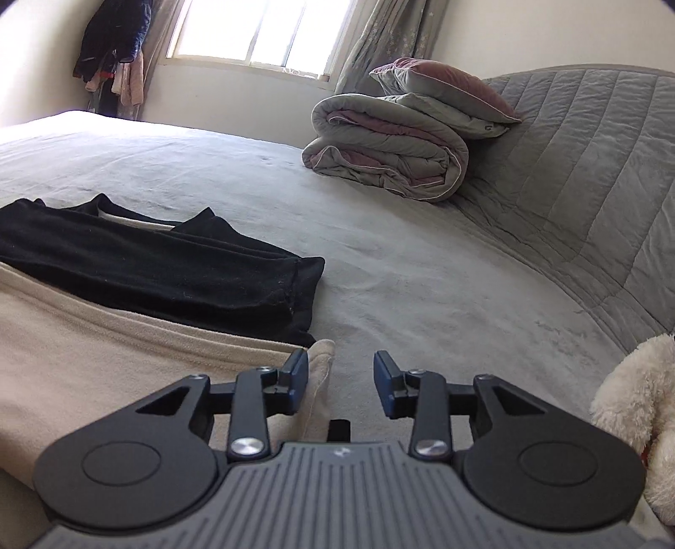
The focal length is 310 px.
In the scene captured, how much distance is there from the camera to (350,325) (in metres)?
0.260

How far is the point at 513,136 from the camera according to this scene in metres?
0.832

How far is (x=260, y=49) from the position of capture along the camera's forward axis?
77.40 inches

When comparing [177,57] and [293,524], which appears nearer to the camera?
[293,524]

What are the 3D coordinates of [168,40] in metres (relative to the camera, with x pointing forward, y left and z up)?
(1.670, 1.373, 1.918)

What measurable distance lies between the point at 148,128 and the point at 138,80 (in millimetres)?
1353

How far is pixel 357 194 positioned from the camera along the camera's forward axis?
2.391ft

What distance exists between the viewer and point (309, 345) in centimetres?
20.1

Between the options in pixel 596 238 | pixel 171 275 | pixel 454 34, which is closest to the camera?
pixel 171 275

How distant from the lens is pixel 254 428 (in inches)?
2.56

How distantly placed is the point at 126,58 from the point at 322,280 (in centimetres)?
244.6

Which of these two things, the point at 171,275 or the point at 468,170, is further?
the point at 468,170

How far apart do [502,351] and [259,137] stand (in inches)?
93.56

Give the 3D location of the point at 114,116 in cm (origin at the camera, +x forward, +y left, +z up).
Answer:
(175.9, 179.4, 129.8)

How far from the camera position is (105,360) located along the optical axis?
0.140m

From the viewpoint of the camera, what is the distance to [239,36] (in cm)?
186.1

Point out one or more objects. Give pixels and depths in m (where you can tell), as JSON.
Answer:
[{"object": "black garment", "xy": [169, 266], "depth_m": 0.236}, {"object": "white plush toy", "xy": [637, 414]}, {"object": "quilted headboard", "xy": [591, 169], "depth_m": 0.518}, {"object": "beige shirt", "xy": [106, 346], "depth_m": 0.148}]

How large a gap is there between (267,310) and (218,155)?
0.714 metres
